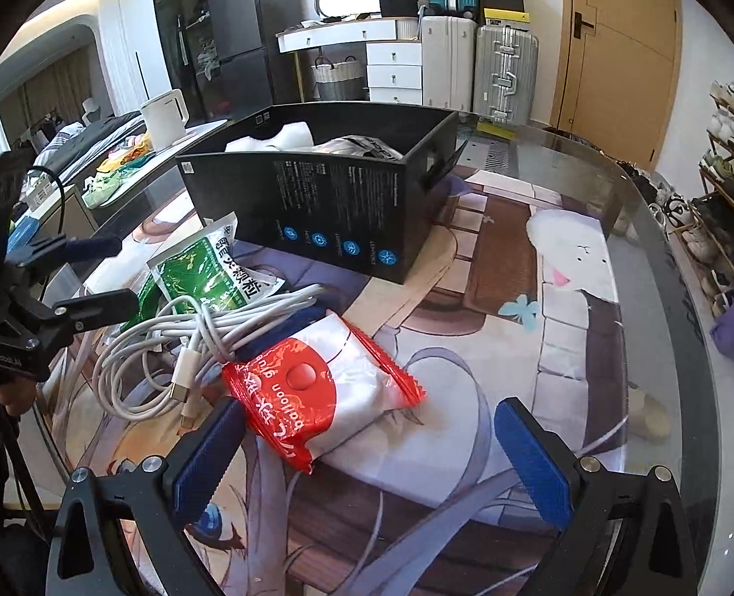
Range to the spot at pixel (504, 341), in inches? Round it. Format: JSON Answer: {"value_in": 6}
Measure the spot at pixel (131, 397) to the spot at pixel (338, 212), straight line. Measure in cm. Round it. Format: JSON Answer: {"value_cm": 16}
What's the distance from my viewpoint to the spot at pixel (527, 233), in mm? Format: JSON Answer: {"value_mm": 201}
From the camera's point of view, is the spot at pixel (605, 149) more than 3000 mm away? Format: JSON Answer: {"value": false}
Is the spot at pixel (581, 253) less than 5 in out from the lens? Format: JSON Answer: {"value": false}
